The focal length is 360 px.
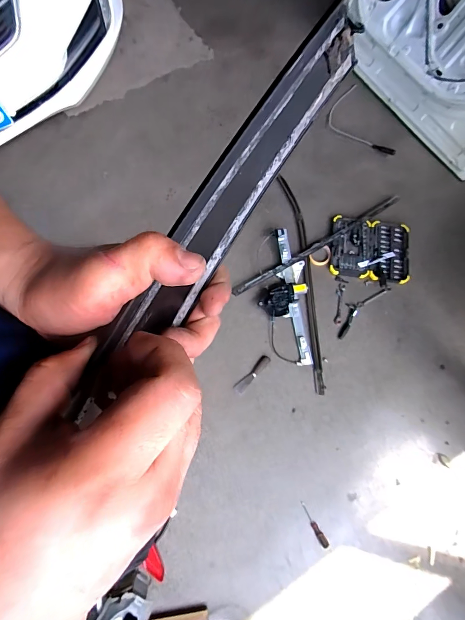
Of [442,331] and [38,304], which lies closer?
[38,304]

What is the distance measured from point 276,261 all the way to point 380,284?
0.413 metres

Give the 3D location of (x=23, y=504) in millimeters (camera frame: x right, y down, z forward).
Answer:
(-79, 73, 134)

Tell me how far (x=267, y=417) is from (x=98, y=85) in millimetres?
1606

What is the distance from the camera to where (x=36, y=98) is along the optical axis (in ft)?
4.252

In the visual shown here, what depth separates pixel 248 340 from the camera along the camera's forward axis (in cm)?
133.8

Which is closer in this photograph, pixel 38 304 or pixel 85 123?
pixel 38 304

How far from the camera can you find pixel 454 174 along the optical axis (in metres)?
1.511

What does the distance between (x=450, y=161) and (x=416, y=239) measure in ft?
1.323

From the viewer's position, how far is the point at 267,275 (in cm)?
136.6

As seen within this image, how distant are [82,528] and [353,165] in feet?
5.505

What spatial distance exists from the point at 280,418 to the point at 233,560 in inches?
18.17

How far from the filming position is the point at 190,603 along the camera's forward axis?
109.1 centimetres

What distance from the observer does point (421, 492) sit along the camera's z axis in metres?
1.173

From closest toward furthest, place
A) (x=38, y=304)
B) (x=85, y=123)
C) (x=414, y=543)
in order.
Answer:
(x=38, y=304) < (x=414, y=543) < (x=85, y=123)

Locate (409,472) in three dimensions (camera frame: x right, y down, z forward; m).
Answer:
(0.594, 0.547, 1.196)

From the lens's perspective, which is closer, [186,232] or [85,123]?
[186,232]

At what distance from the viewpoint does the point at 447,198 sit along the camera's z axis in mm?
1485

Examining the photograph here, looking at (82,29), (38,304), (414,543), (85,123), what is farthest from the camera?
(85,123)

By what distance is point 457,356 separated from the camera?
4.332 feet

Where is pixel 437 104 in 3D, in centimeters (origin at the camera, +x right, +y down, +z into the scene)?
(84.5, -84.5, 146.5)

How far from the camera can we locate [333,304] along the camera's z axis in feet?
4.500

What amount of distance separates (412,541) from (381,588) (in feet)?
0.563
